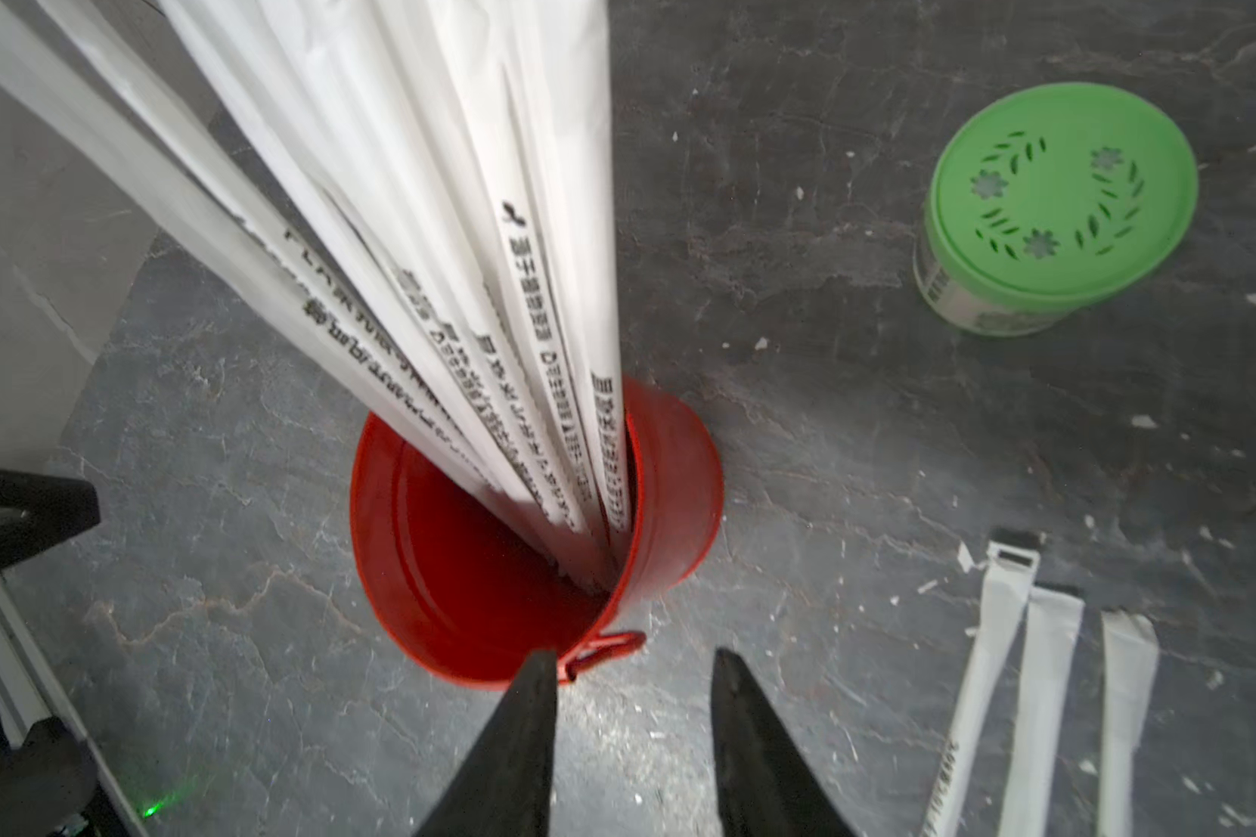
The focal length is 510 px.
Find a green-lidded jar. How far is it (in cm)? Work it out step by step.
Location: (1056, 197)
Opposite edges: (995, 101), (1096, 302)
Apparent size = sqrt((1096 - 995)^2 + (302 - 101)^2) = 225 px
True size: about 6.8 cm
Depth = focal length * true size / apparent size = 510 * 6.8 / 225 = 15.4 cm
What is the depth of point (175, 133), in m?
0.087
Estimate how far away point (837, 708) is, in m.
0.199
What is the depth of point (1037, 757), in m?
0.175
